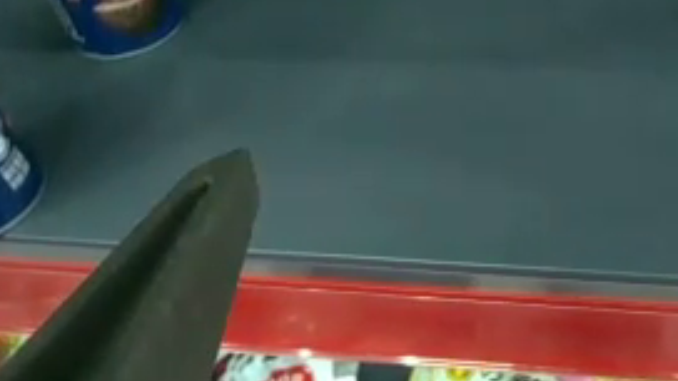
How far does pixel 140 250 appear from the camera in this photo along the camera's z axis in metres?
0.103

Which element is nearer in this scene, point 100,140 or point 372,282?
point 372,282

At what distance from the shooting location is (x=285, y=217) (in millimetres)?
382

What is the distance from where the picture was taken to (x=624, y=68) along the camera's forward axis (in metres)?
0.406

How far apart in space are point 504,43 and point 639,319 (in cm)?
18.4

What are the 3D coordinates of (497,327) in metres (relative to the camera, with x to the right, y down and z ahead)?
(0.066, 0.058, 0.338)

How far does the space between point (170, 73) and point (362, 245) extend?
17.8cm

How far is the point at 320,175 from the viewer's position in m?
0.397

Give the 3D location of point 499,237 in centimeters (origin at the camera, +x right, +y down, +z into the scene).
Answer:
(6.9, 2.1, 34.8)

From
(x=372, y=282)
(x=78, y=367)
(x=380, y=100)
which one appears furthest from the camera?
(x=380, y=100)

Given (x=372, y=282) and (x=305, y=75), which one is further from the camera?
(x=305, y=75)

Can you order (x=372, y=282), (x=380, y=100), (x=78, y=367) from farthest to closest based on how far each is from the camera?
1. (x=380, y=100)
2. (x=372, y=282)
3. (x=78, y=367)

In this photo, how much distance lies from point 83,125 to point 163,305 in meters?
0.383

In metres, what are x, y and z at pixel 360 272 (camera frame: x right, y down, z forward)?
(0.010, 0.035, 0.353)

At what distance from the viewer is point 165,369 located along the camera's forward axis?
0.096m

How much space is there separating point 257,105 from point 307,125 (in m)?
0.034

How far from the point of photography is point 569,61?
0.419 metres

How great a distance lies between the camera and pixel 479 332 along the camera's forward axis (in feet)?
1.119

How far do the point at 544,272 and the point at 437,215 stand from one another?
5.8 centimetres

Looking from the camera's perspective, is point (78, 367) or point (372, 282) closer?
point (78, 367)

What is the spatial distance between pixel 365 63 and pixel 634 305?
20.5 cm

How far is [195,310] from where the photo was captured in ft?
0.346

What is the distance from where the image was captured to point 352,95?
43.4 cm
